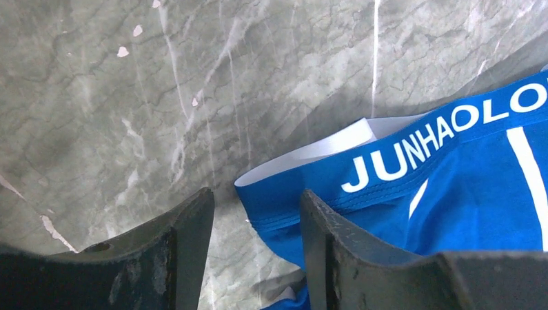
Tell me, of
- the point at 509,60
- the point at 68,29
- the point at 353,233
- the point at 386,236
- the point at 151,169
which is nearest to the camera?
the point at 353,233

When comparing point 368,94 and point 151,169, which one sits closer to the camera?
point 151,169

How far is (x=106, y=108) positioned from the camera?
0.410ft

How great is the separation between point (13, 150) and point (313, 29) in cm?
14.2

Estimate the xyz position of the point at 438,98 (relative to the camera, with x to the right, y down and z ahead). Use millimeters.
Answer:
(102, -35, 186)

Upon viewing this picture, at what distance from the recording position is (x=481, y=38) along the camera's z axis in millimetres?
185

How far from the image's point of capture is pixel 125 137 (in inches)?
5.14

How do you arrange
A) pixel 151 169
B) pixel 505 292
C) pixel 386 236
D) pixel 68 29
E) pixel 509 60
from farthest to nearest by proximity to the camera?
pixel 509 60
pixel 386 236
pixel 151 169
pixel 68 29
pixel 505 292

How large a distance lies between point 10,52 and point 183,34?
6.4 centimetres

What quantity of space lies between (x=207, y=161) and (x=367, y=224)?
0.088m

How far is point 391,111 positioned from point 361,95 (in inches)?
0.94

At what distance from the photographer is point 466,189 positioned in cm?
19.0

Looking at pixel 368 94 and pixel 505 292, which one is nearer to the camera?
pixel 505 292

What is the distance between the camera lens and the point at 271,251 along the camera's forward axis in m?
0.175

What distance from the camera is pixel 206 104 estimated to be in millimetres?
139

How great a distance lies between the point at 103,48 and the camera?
119 millimetres

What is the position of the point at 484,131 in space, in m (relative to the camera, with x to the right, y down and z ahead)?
(0.134, -0.015, 0.190)

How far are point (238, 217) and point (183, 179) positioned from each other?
0.122 ft

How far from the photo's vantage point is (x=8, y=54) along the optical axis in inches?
4.27

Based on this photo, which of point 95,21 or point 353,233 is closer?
point 353,233

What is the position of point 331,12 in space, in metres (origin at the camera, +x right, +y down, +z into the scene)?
(0.028, -0.070, 0.148)

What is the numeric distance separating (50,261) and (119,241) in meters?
0.042

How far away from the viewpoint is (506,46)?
194 mm
